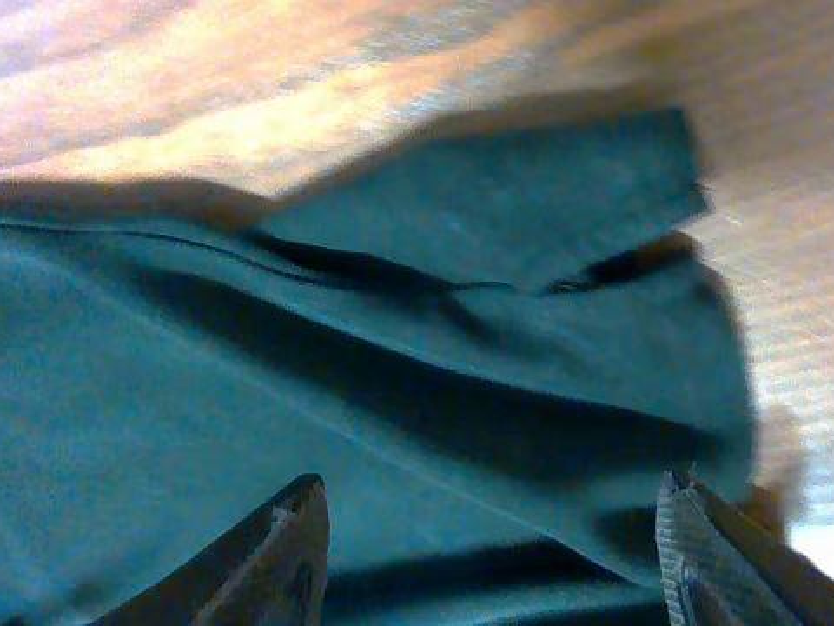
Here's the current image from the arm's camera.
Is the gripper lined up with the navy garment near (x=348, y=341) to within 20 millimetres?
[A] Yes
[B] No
[B]

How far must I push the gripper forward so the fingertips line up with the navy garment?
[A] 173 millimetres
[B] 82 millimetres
[B]

